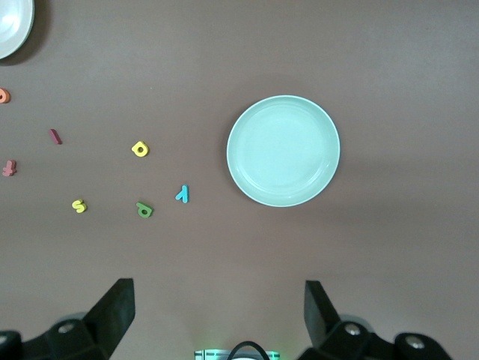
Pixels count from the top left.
object width the blue plate at (283, 142) = 19.7 centimetres.
the blue plate at (283, 142) depth value = 52.4 centimetres.
